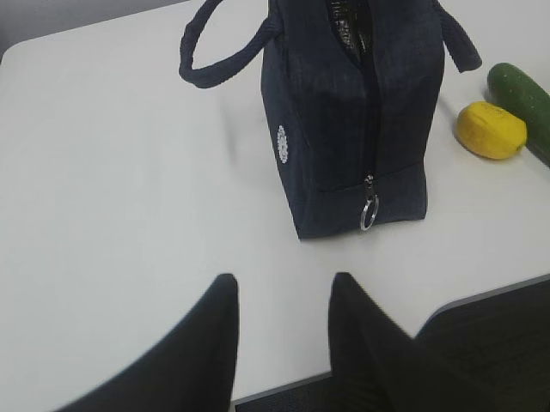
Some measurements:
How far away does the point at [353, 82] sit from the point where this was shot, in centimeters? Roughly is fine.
Close to 29 cm.
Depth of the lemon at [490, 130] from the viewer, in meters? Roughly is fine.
Approximately 0.44 m.
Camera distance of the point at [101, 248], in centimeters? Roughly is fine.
Close to 44 cm.
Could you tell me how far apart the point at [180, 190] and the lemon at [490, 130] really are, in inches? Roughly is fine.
Around 13 in.
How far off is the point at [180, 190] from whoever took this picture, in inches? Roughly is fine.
It's 19 in away.
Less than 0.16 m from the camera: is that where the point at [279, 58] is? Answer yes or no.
No
